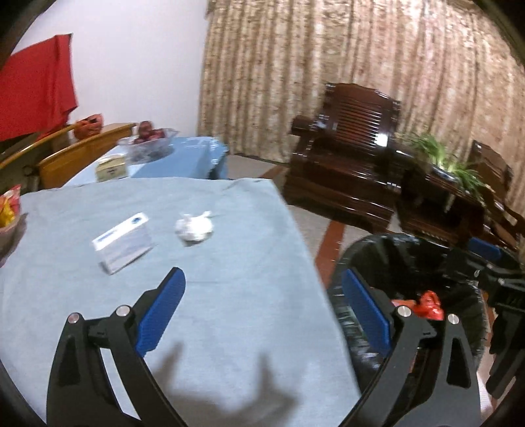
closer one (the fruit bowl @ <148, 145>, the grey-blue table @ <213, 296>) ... grey-blue table
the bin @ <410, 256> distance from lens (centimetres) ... 34.4
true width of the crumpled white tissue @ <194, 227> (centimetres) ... 4.8
